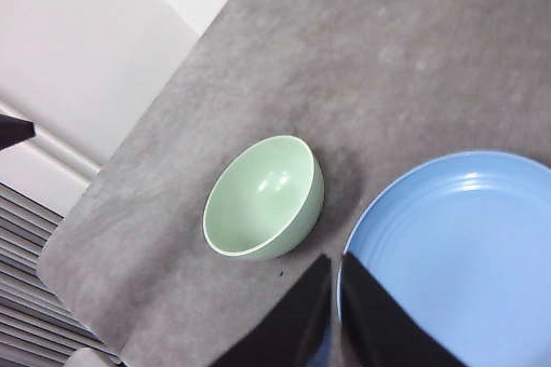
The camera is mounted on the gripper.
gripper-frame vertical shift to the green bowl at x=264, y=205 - down by 17.8 centimeters
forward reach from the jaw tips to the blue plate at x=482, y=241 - 22.7 centimeters
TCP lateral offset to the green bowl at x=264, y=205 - left by 7.8 centimeters
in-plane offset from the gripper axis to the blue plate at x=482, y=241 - right by 11.6 centimeters, then down by 13.1 centimeters
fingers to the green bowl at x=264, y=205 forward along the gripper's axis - 37.9 centimeters
